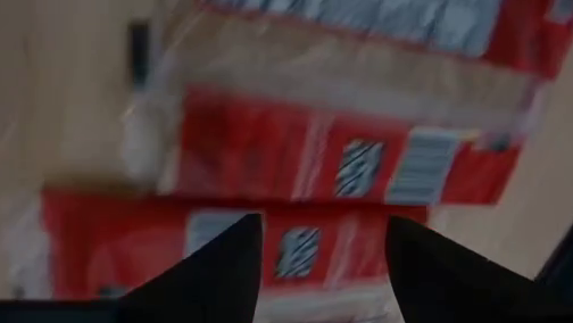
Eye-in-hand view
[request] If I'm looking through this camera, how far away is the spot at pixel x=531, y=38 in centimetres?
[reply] about 16.1 centimeters
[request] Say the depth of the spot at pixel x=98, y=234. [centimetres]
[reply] about 13.2 centimeters
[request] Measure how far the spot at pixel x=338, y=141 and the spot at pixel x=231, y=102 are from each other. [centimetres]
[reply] about 4.6 centimeters
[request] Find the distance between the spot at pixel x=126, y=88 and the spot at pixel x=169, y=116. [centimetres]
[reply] about 1.6 centimeters
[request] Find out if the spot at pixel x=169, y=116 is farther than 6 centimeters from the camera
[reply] yes
